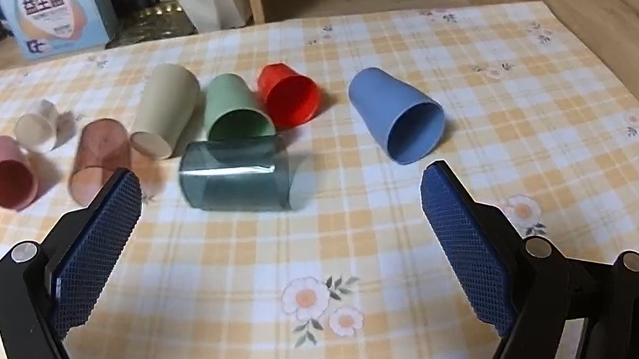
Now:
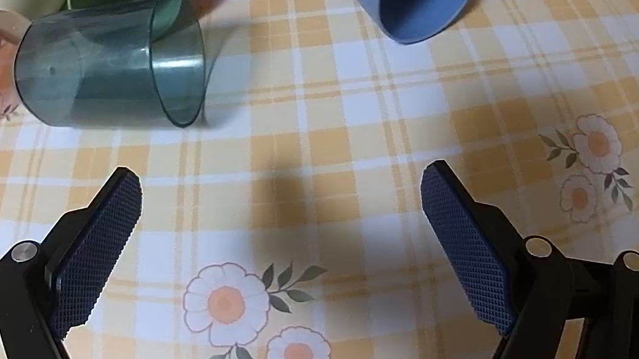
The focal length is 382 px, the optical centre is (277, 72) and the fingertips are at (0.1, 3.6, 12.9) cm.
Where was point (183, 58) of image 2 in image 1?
[277, 173]
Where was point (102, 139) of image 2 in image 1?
[225, 217]
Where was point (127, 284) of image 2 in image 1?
[247, 293]
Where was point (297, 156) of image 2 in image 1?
[343, 224]
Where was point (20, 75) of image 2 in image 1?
[186, 181]
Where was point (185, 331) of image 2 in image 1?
[282, 314]
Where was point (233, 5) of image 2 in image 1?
[302, 143]
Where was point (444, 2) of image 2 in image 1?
[426, 140]
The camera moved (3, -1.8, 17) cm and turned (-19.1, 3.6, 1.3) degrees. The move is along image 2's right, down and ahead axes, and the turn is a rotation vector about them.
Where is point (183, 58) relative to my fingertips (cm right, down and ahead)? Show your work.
In image 1: (277, 173)
Lens distortion: small
Corrected for the turn = (277, 173) rotated by (19.1, -3.6, -1.3) degrees = (254, 44)
Disparity in x = 254 - 183 = 71 px
Pixels from centre = 254 - 277 = -23 px
Depth = (focal length * move right - pixels from centre * move ahead) / disparity = (382 * 3 - (-23) * 17) / 71 = (1146 - (-391)) / 71 = 1537 / 71 = 21.6 cm
Right of the camera = (x - centre x) * depth / focal length = (183 - 277) * 21.6 / 382 = -5.3 cm
Down from the camera = (y - centre y) * depth / focal length = (58 - 72) * 21.6 / 382 = -0.8 cm
Offset = (right, down, depth) - fingertips = (-5.3, -0.8, 21.6) - (0.1, 3.6, 12.9) = (-5.4, -4.4, 8.7) cm
Would the fingertips close on that exact spot? no
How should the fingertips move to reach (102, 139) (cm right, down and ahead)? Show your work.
In image 1: (225, 217)
Lens distortion: too large to triangulate
Depth ≈ 20.4 cm
Right of the camera ≈ -10.2 cm
Down from the camera ≈ 3.9 cm
Offset = (right, down, depth) - fingertips = (-10.2, 3.9, 20.4) - (0.1, 3.6, 12.9) = (-10.3, 0.3, 7.5) cm
Would the fingertips close on that exact spot? no
